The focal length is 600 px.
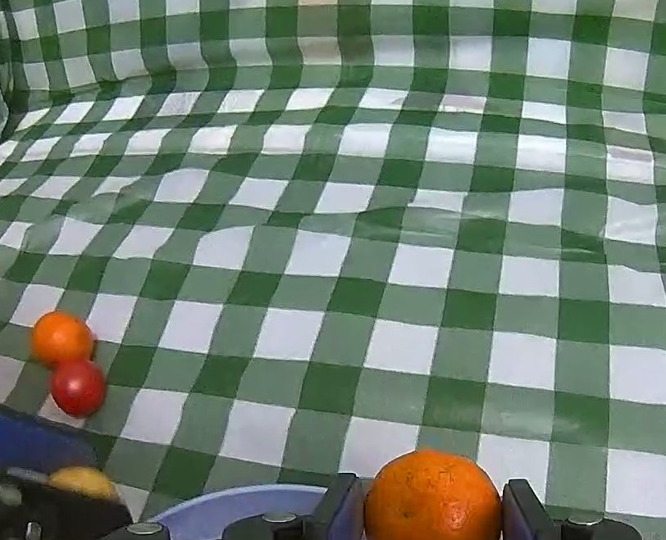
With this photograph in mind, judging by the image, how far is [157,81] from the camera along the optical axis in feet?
1.778

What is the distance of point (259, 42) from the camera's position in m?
0.499

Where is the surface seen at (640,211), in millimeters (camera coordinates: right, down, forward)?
(190, -41, 351)

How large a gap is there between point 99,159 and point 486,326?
0.349m

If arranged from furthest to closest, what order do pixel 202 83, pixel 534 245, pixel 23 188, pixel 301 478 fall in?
1. pixel 202 83
2. pixel 23 188
3. pixel 534 245
4. pixel 301 478

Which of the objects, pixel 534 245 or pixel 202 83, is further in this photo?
pixel 202 83

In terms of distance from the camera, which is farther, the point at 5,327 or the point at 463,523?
the point at 5,327

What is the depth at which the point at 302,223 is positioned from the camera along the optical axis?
386mm

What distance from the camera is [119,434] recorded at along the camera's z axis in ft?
1.000

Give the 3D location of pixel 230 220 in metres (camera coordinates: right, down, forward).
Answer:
(-0.068, -0.033, 0.402)

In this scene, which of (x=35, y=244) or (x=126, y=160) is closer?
(x=35, y=244)

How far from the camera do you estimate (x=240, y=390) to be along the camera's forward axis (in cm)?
30.9

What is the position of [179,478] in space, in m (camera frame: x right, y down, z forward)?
(-0.077, 0.098, 0.280)

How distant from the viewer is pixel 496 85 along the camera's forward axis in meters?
0.465

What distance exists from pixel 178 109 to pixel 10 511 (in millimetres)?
441

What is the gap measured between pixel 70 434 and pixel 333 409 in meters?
0.135

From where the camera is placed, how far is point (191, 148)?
46.9 centimetres

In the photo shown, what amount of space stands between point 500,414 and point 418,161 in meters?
0.200

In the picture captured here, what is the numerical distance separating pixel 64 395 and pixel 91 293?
0.279ft

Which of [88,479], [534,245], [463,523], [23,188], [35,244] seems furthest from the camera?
[23,188]

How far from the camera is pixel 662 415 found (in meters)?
0.260

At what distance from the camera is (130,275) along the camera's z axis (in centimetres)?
37.9

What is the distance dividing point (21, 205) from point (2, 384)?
0.565 ft
